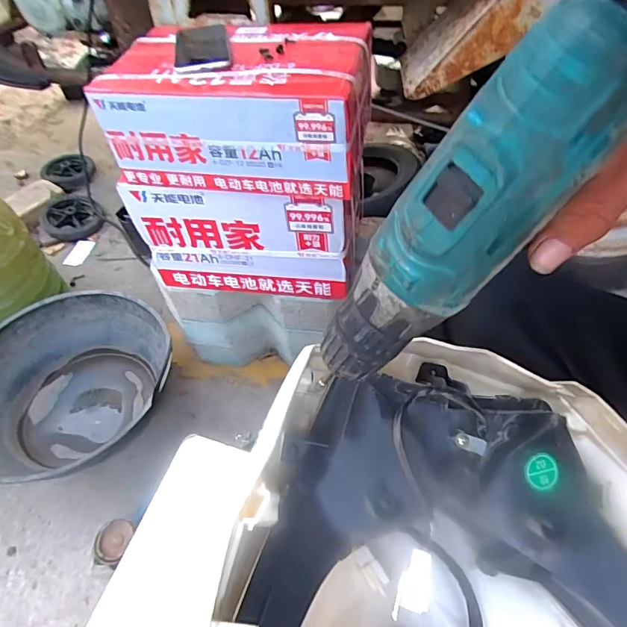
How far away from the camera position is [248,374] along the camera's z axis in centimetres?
88.9

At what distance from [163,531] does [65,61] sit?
2257 mm

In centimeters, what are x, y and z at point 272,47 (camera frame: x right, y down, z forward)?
(-4.9, -31.9, 53.3)

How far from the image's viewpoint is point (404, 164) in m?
1.040

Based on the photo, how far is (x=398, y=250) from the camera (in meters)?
0.183

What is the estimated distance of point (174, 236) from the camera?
66.5cm

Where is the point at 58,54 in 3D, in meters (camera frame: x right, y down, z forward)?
(-1.116, -1.133, 1.946)

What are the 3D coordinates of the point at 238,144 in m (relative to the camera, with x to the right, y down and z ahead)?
(-0.086, -0.195, 0.512)

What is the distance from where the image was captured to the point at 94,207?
1.224 meters

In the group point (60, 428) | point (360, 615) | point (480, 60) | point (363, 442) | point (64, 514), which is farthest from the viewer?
point (60, 428)

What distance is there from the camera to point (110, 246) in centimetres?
116.1

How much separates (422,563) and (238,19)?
767 mm

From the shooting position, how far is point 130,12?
105.6 cm

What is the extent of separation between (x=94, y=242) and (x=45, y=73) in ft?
1.587

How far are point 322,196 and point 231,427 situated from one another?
478mm

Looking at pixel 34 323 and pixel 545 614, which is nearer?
pixel 545 614

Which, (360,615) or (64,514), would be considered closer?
(360,615)

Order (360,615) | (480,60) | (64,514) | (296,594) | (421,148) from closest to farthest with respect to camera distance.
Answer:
1. (296,594)
2. (360,615)
3. (480,60)
4. (64,514)
5. (421,148)

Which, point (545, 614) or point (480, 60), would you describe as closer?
point (545, 614)

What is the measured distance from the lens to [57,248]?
1.168 m

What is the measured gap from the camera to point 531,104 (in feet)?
0.458

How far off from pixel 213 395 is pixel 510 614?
62.1 cm

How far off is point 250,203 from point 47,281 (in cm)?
59.6
